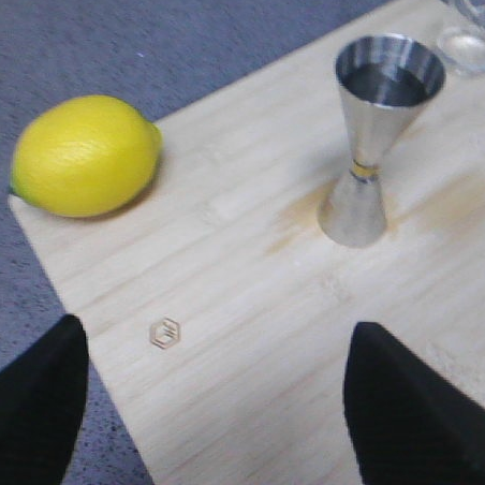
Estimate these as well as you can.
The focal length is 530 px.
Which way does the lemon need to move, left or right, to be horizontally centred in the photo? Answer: Right
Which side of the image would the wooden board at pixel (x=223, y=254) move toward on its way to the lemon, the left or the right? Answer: Left
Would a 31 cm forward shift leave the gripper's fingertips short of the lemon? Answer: Nope
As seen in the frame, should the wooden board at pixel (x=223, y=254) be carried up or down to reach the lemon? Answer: Up
